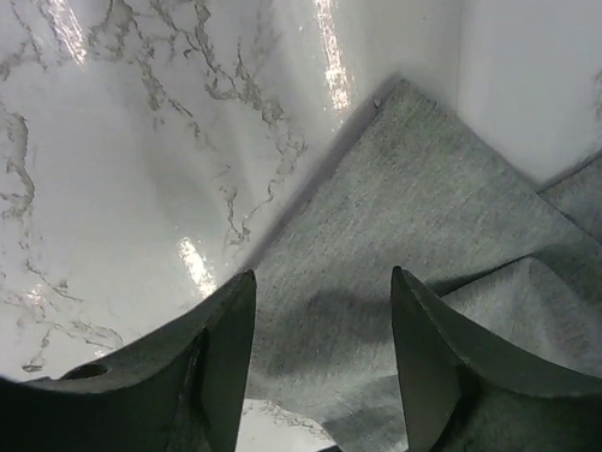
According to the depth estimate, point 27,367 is 186 mm from the camera.
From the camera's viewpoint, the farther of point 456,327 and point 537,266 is point 537,266.
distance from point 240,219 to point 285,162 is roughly 26 mm
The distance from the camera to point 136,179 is 143 mm.
